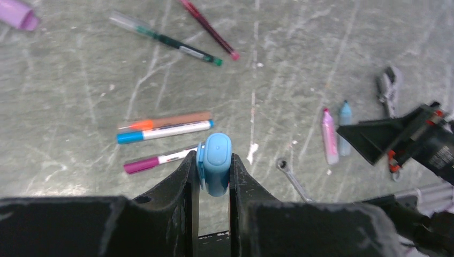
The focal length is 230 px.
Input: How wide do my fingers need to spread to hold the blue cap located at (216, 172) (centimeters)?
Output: 1.7 cm
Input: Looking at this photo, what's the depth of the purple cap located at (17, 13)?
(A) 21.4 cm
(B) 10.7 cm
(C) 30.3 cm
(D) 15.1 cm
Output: (A)
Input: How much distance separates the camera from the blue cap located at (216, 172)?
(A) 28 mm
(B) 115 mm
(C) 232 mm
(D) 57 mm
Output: (B)
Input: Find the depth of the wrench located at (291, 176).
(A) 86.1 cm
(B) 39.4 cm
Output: (B)
